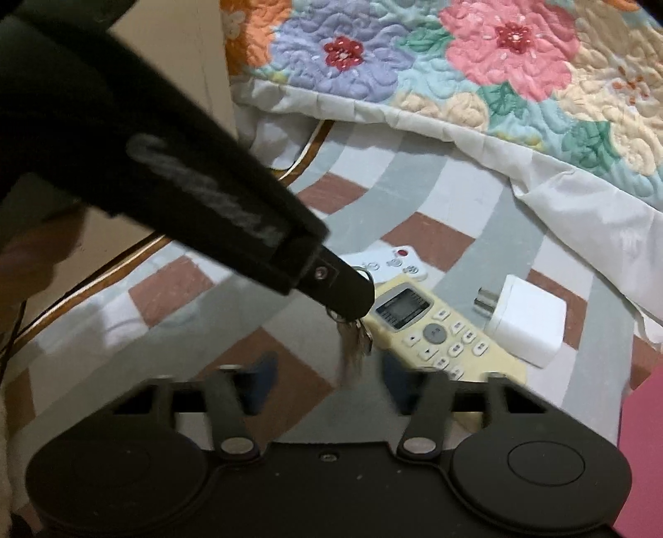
Between pixel x=127, y=361 and pixel x=219, y=411, the greater distance from the camera belongs to pixel x=127, y=361.
Measured point to point, pixel x=450, y=116 and pixel x=219, y=411 are 12.7 in apart.
Measured from the camera, the farther of pixel x=178, y=317 and pixel x=440, y=94 is pixel x=440, y=94.
